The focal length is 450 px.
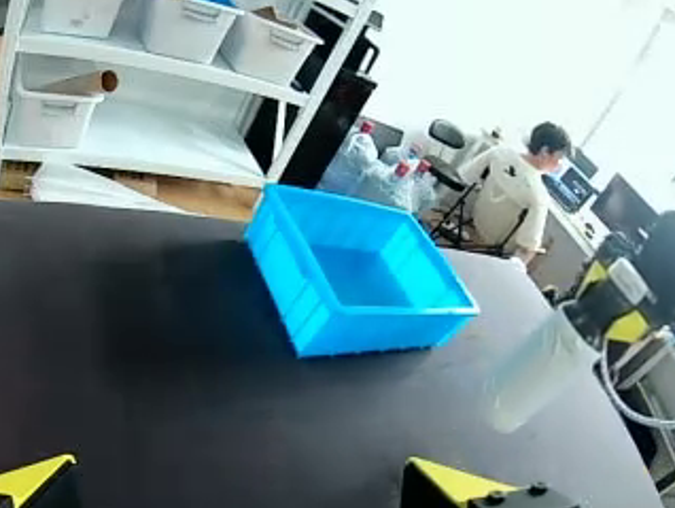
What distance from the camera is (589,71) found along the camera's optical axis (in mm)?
2649

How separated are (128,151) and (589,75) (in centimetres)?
300.6

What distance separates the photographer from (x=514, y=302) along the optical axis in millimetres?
807

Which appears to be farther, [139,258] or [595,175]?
[595,175]

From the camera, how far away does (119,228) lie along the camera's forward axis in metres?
0.389

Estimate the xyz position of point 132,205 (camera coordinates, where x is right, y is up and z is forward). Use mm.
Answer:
(-678, 176, 1386)

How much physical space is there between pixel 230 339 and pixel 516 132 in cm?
294.4

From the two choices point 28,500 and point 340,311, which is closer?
point 28,500

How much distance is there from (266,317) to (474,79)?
2525 mm

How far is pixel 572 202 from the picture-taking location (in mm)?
2591

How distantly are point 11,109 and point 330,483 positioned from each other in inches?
63.07

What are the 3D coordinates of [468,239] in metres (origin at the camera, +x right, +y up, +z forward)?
(0.716, 0.090, 2.375)

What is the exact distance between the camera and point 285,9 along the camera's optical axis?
1.746 metres

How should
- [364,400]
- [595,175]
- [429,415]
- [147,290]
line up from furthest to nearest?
[595,175] → [429,415] → [364,400] → [147,290]

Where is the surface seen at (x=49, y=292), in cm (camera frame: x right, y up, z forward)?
(-22.1, -2.6, 29.5)

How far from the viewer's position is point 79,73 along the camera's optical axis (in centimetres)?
142.5

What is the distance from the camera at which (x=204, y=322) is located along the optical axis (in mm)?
365

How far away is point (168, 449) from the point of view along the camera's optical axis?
10.32 inches

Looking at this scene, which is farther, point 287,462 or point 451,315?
point 451,315

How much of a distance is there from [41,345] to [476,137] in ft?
9.210

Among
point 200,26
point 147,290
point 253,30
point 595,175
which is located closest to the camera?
point 147,290

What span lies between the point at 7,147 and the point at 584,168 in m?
3.239

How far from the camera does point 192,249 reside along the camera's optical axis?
0.423 metres
